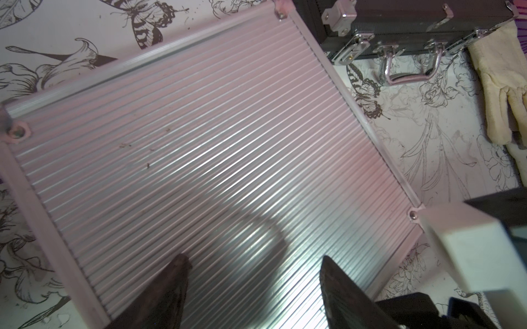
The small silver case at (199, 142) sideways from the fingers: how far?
left 3.6 centimeters
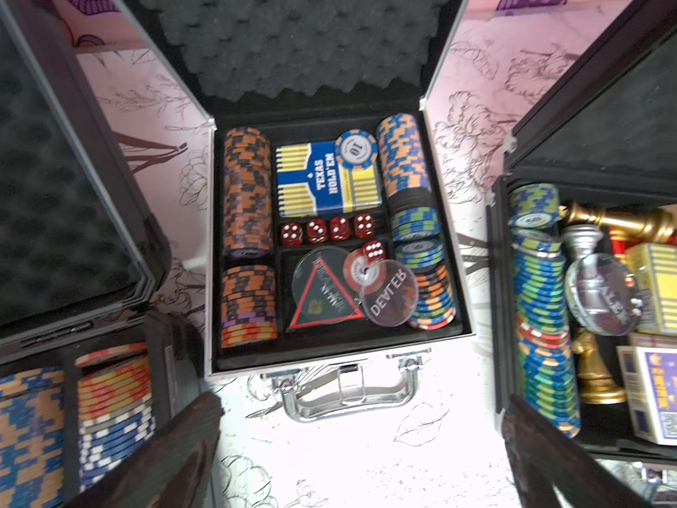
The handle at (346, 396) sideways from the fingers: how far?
left 1.3 centimeters
